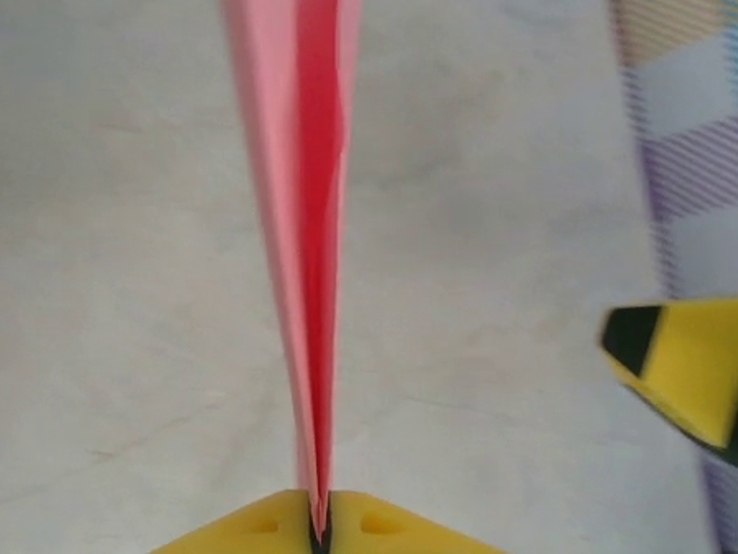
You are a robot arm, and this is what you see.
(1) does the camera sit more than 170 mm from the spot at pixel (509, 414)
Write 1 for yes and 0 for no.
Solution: 1
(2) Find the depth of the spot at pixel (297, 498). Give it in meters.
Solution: 0.086 m
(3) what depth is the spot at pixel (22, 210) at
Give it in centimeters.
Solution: 22.2 cm
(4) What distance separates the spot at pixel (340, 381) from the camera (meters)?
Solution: 0.321 m
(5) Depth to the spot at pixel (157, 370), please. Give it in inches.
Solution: 9.8 in
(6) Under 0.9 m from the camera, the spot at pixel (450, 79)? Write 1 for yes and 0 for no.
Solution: 1
